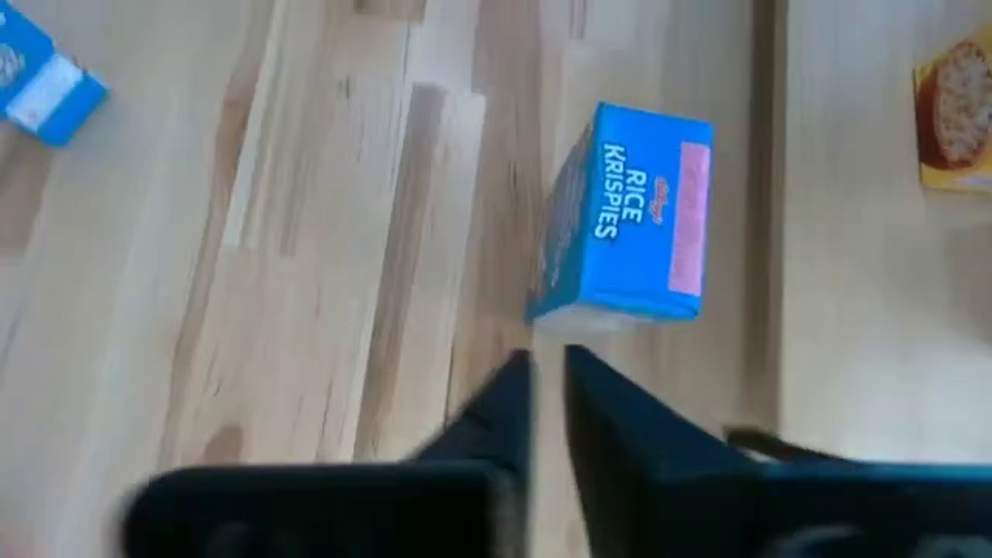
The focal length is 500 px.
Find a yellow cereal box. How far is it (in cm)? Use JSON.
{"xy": [952, 79], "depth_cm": 26.2}
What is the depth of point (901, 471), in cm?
3.5
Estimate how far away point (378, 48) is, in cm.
30.0
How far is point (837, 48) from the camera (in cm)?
28.2
